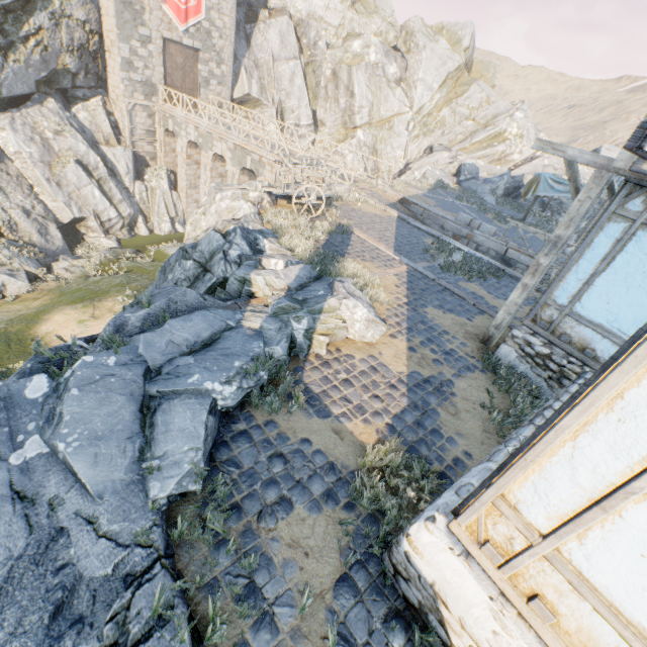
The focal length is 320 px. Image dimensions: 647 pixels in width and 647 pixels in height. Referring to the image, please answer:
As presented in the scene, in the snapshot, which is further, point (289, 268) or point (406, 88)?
point (406, 88)

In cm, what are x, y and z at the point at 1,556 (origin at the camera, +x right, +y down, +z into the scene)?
(-260, 188, 261)

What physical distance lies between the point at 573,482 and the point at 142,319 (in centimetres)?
571

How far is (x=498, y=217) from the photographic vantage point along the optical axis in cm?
1983

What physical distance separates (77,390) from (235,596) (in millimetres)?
2818

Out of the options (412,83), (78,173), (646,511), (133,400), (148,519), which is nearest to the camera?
(646,511)

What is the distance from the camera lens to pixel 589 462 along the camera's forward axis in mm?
2016

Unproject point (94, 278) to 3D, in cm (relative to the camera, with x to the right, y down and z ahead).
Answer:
(-1274, -250, 1800)

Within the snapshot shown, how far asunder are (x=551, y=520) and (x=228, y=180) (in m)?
24.5

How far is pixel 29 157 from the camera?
63.0ft

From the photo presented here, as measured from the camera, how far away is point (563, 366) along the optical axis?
6.16 m

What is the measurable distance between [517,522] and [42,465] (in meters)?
4.37

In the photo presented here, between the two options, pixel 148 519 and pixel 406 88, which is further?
pixel 406 88

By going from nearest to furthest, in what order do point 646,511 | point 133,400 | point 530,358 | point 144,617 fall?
point 646,511, point 144,617, point 133,400, point 530,358

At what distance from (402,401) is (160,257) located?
20316 mm

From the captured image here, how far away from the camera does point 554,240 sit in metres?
6.19

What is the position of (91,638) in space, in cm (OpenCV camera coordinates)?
(-174, 237, 243)

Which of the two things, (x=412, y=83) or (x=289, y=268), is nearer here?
(x=289, y=268)

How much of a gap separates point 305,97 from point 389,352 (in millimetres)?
33727

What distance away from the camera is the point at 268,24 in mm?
28703

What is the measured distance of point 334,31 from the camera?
31328 millimetres

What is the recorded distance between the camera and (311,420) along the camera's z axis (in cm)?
477

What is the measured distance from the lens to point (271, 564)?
3.24 meters
